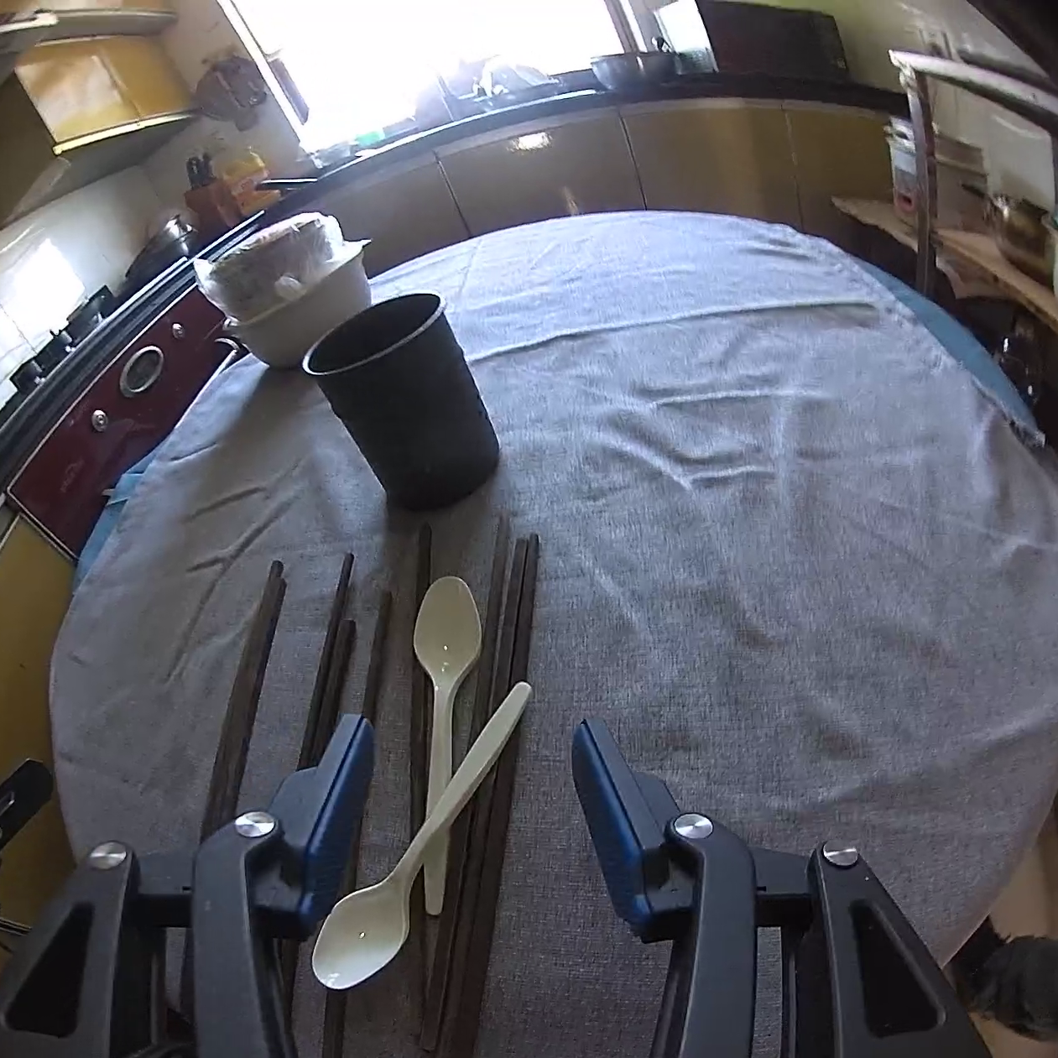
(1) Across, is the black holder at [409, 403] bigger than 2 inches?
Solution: Yep.
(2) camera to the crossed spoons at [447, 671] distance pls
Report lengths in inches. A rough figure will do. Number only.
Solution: 9
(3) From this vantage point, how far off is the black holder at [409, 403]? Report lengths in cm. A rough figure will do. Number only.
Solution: 24
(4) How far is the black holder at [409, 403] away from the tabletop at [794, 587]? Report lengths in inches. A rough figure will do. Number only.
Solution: 8
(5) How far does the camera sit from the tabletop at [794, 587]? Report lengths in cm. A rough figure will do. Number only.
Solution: 19
